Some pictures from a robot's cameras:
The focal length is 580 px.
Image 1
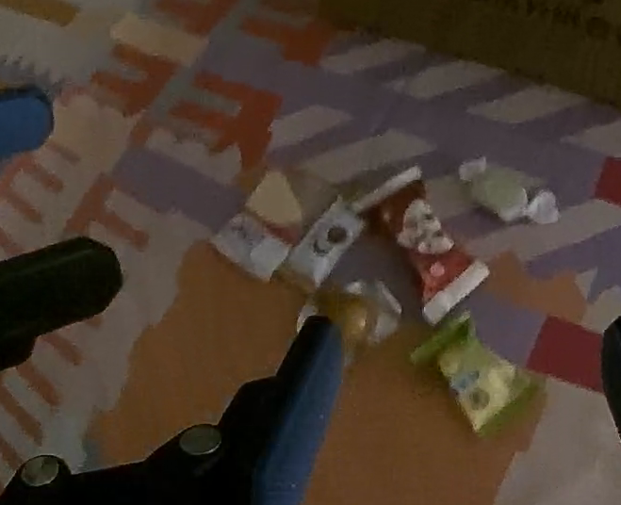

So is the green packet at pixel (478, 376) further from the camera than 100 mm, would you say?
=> yes
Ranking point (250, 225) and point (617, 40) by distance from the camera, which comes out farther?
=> point (250, 225)
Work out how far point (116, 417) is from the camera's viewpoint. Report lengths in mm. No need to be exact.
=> 275 mm
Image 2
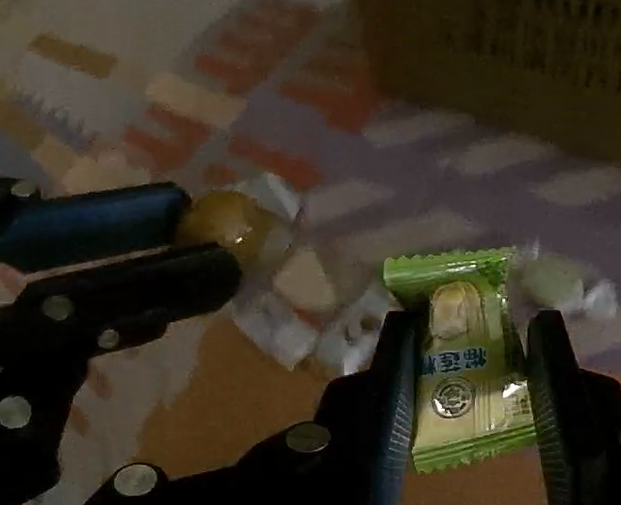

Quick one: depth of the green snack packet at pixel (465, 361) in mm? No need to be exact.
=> 110 mm
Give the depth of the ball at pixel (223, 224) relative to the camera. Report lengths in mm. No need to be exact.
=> 147 mm
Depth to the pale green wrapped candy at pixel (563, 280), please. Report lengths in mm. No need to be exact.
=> 219 mm
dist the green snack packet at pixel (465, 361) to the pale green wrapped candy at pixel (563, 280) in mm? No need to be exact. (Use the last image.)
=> 131 mm
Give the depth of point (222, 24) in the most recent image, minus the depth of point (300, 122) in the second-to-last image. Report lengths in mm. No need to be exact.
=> 116 mm
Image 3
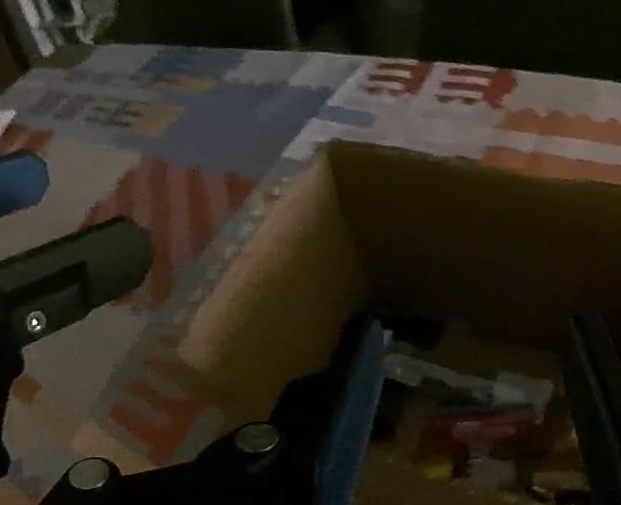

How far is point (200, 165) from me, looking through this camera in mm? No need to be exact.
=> 606 mm
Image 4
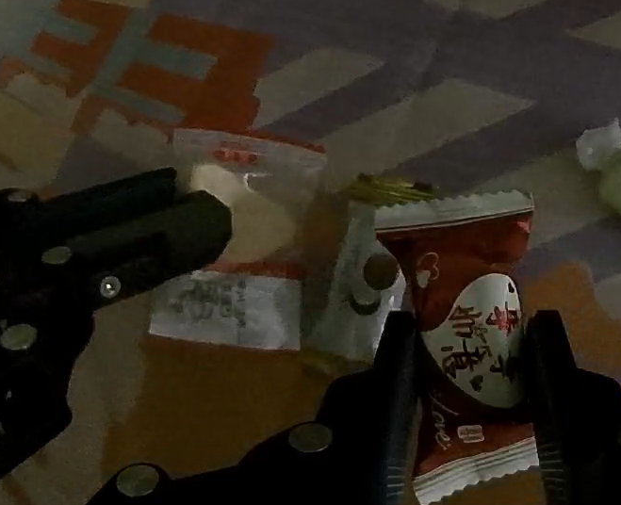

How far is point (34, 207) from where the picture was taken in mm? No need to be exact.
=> 139 mm
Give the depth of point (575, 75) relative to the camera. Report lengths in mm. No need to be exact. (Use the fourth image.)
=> 148 mm
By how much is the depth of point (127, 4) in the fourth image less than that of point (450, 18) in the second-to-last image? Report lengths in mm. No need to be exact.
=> 401 mm
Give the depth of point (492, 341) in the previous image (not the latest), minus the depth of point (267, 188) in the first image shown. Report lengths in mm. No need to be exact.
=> 60 mm
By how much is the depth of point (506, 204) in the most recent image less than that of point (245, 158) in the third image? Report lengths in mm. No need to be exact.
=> 471 mm
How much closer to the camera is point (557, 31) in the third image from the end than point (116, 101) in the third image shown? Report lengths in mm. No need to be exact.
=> 575 mm
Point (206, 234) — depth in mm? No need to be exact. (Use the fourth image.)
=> 143 mm
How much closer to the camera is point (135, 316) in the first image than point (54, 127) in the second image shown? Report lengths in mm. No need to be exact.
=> 138 mm
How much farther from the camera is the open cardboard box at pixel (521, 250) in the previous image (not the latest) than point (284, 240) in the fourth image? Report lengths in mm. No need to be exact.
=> 116 mm
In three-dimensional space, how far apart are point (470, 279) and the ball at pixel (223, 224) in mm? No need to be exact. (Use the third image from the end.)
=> 64 mm
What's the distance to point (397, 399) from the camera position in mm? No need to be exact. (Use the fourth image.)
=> 89 mm
